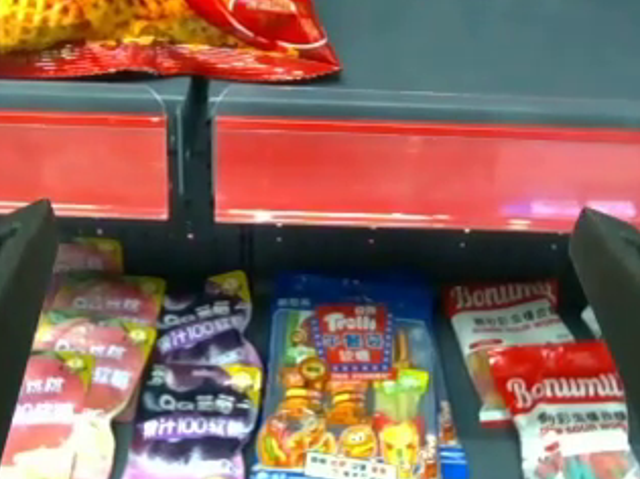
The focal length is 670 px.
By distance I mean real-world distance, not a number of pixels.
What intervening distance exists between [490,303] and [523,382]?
0.312 ft

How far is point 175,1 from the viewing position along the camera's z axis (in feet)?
0.75

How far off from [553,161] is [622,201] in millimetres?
31

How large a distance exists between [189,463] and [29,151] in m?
0.37

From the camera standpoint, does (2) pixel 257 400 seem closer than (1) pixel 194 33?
No

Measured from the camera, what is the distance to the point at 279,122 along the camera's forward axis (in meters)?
0.24

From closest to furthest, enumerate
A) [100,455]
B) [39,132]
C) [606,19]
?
[39,132] → [606,19] → [100,455]

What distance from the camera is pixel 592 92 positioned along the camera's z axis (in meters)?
0.27

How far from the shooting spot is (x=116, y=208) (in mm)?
241

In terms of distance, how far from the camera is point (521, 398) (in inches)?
25.10

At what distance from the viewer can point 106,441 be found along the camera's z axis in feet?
1.79

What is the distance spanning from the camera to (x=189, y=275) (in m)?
0.69

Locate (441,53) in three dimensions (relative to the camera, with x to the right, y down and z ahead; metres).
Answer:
(0.050, -0.078, 0.289)

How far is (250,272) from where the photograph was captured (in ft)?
2.29

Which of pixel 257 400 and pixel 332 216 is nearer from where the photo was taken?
pixel 332 216

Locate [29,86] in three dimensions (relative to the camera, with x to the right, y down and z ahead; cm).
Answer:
(-10.4, -5.5, 23.3)

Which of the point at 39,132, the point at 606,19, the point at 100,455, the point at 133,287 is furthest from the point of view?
the point at 133,287

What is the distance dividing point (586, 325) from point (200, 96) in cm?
57.2

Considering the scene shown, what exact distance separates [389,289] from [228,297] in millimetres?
161

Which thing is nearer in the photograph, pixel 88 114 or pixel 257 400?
pixel 88 114

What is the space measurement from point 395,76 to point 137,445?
407 millimetres

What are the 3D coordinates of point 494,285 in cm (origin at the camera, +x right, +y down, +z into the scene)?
(18.3, 4.9, 73.2)

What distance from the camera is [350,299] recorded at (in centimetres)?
66.6
